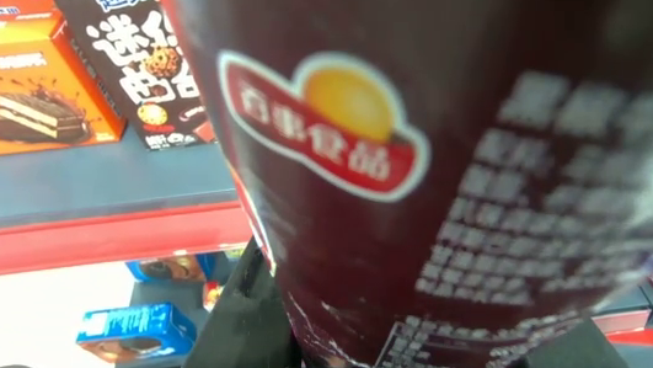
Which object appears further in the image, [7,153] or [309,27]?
[7,153]

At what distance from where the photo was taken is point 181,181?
1.064 feet

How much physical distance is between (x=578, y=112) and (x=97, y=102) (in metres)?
0.359

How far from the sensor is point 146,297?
67.8 centimetres

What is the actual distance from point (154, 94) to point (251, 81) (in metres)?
0.298

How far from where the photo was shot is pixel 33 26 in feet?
0.952

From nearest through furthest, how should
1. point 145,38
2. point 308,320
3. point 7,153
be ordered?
point 308,320 < point 145,38 < point 7,153

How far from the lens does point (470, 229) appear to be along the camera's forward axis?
3.8 centimetres

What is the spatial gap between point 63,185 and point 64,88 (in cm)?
7.6

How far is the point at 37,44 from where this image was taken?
0.286 meters

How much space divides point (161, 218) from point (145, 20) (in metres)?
0.138

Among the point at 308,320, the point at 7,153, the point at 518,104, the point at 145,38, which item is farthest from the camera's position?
the point at 7,153

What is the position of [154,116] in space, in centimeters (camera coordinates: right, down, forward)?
(-13.1, -5.1, 31.7)

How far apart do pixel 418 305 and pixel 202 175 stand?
29.8 cm

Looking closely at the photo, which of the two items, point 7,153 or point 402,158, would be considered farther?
point 7,153

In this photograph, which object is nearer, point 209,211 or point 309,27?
point 309,27

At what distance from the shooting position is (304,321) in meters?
0.064

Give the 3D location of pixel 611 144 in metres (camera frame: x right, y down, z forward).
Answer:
(0.022, -0.003, 0.030)

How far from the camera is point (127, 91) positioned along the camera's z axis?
300 mm

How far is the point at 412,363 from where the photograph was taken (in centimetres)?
6.4

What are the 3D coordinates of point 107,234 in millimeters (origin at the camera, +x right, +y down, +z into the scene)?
(-167, 39, 317)

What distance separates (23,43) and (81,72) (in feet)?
0.115

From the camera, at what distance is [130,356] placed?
1.980 feet
